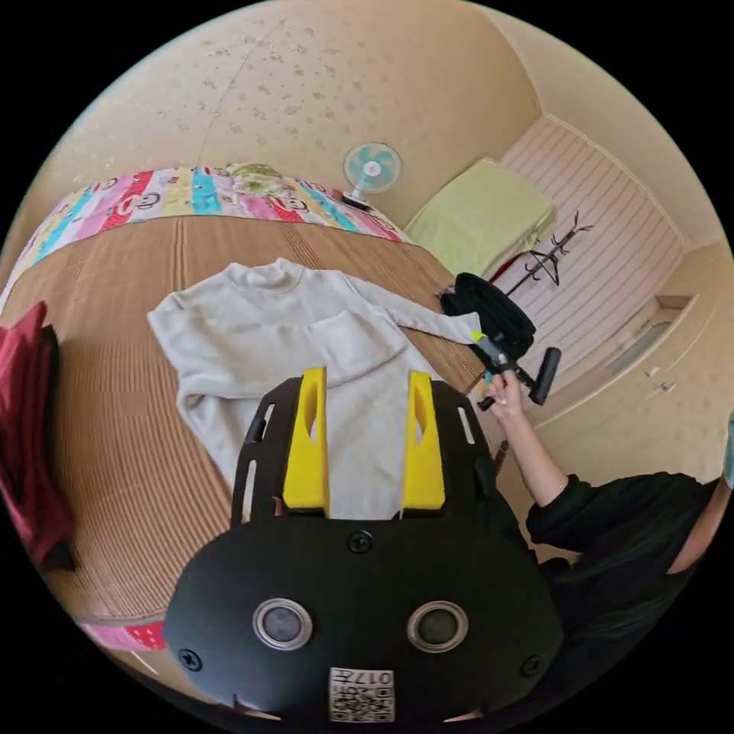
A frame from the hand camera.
### Is point <192, 385> farther from the camera than point <438, 214>, or is it the other way around?
Point <438, 214>

### Distance of the green cloth at <482, 218> relative to point <461, 202>? Roughly is fine. Don't guess: give 'N/A' if it isn't shown.
11 in

### In terms of distance from the camera, by what margin does point <506, 321> exceed point <215, 250>? Roughly is fine.
12 in

### how about the white long sleeve at <306, 344>, is it farther than 30 in from the camera
Don't guess: give 'N/A' if it isn't shown.
Nope

